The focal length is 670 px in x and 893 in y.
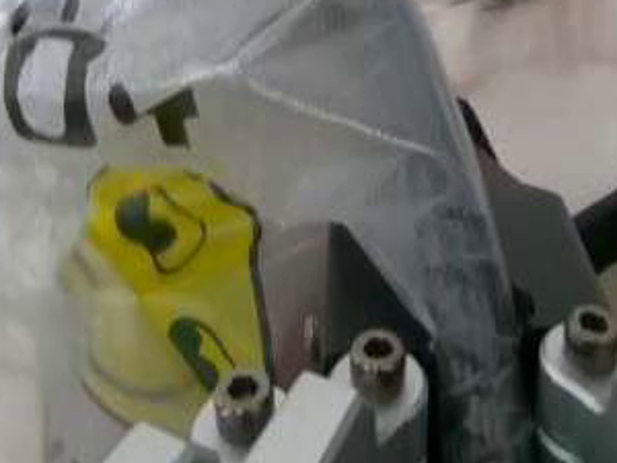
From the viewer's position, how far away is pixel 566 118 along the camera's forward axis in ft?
1.47

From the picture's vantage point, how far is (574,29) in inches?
13.48

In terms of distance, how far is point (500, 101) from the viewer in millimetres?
444

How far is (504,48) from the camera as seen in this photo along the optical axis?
14.99 inches

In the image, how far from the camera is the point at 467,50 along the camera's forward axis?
0.40 m

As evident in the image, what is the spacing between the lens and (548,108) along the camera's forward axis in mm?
445
